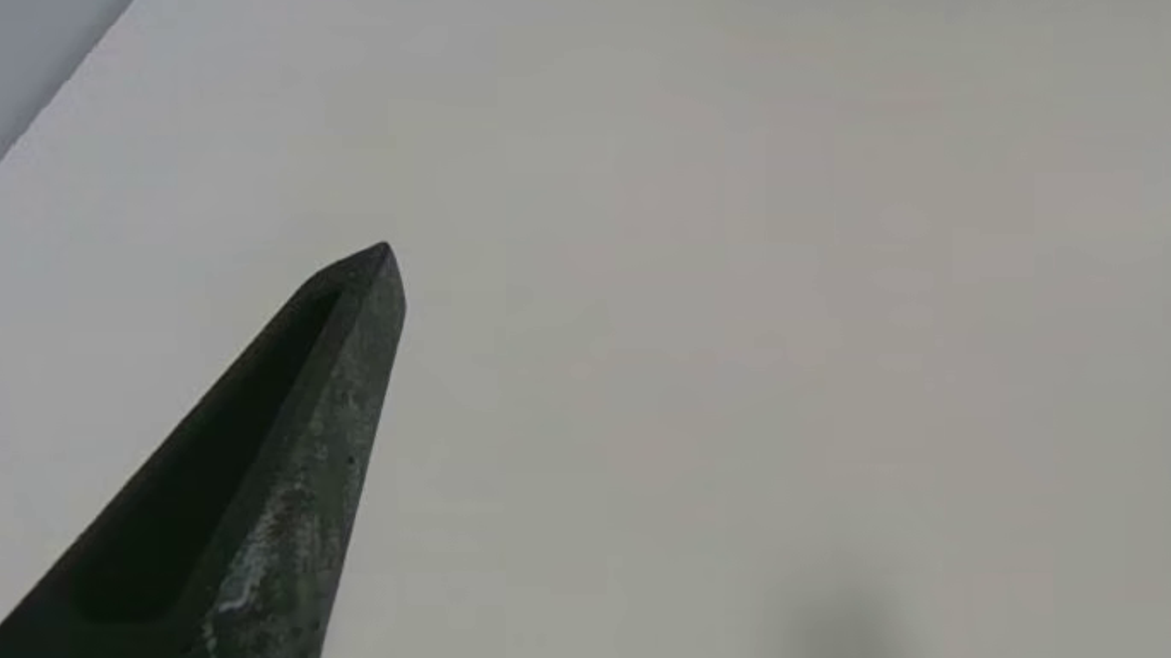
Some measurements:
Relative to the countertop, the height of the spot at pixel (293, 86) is 0 millimetres.
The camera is 178 millimetres above the countertop.
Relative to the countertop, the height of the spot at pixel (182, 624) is 117 millimetres.
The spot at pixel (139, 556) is 116 millimetres above the countertop.
